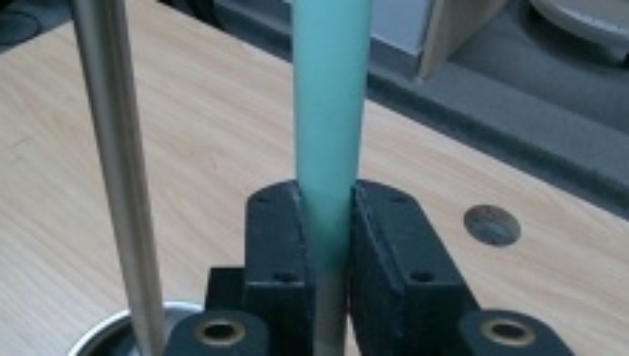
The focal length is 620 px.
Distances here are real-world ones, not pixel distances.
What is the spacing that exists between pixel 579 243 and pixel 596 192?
1090mm

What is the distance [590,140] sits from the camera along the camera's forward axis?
5.392ft

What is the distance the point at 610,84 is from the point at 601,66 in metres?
0.090

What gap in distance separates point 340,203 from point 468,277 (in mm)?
428

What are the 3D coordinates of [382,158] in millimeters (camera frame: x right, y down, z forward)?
(65, -19, 606)

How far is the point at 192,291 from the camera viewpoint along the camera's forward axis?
471 mm

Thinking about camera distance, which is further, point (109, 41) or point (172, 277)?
point (172, 277)

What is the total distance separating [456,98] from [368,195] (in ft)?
5.564

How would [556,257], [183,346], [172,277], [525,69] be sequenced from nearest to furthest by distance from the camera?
[183,346], [172,277], [556,257], [525,69]

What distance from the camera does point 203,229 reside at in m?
0.520

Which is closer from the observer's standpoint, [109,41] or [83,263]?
[109,41]

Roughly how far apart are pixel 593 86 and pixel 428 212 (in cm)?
148.1

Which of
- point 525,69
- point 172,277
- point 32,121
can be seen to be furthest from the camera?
point 525,69

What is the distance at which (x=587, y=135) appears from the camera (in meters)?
1.656

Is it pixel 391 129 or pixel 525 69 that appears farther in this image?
pixel 525 69

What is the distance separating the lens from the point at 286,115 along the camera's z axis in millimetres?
643

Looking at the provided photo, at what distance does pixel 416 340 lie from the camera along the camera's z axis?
0.076m

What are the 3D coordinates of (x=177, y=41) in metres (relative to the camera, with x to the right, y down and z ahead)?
(-0.164, -0.163, 0.733)

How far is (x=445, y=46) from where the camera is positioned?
1.825m

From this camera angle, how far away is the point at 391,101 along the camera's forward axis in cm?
179.0

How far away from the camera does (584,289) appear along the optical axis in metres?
0.505

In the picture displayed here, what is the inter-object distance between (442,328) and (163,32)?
2.377 ft

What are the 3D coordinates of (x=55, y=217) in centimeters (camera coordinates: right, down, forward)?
(-22.2, 3.4, 51.5)
